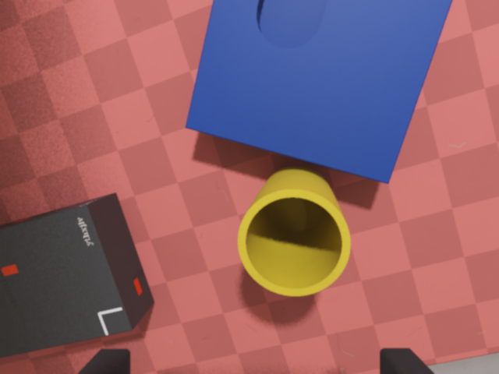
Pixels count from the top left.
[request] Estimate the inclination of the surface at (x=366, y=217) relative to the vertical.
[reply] roughly 90°
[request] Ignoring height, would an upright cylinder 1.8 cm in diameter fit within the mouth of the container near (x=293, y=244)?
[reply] yes
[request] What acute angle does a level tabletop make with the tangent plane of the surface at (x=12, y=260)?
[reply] roughly 0°
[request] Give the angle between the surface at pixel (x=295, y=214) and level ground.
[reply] roughly 0°
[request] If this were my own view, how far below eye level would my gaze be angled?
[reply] roughly 77°
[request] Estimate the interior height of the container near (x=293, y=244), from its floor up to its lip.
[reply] roughly 5.9 cm
